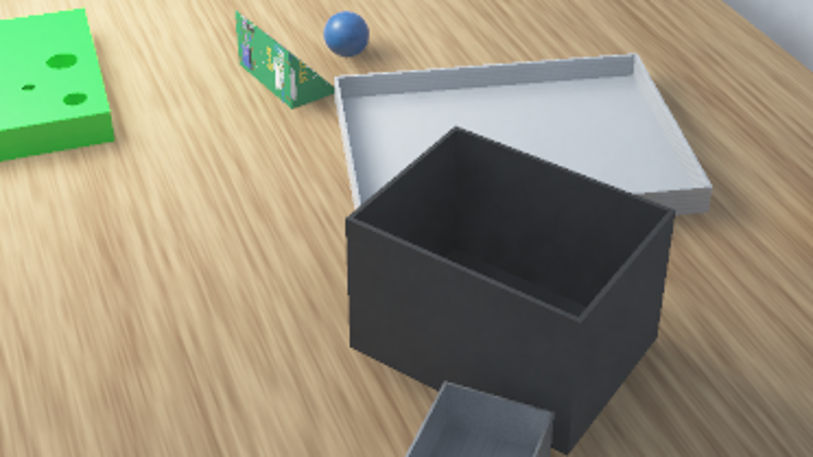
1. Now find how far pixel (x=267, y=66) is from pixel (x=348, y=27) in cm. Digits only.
8.0
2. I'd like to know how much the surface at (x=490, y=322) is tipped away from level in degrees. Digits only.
90
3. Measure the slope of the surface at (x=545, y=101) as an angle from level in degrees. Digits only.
0
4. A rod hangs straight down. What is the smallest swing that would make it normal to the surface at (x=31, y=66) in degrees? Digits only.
0
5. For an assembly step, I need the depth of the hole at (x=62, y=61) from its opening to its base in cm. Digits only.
1.3
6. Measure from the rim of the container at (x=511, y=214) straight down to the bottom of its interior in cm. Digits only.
10.1
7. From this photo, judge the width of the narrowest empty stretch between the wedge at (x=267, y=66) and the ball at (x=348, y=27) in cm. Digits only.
2.3
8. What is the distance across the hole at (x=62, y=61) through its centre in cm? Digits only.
2.6
